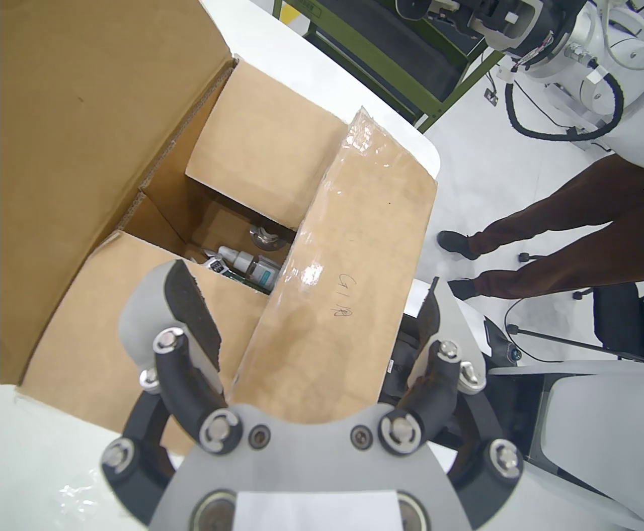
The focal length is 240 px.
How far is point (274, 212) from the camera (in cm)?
23.1
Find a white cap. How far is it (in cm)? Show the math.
Location: (240, 259)
Edges: (218, 249), (249, 264)
Span in pixels = √((249 − 218)² + (264 − 249)²) = 34 px
Physical span ≈ 4.7 cm
Depth = focal length × physical span ÷ span in pixels = 240 × 4.7 ÷ 34 = 33.2 cm
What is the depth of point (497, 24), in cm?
17.7
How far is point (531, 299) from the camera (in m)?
1.431
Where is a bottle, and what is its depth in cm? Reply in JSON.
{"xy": [262, 271], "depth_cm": 31.5}
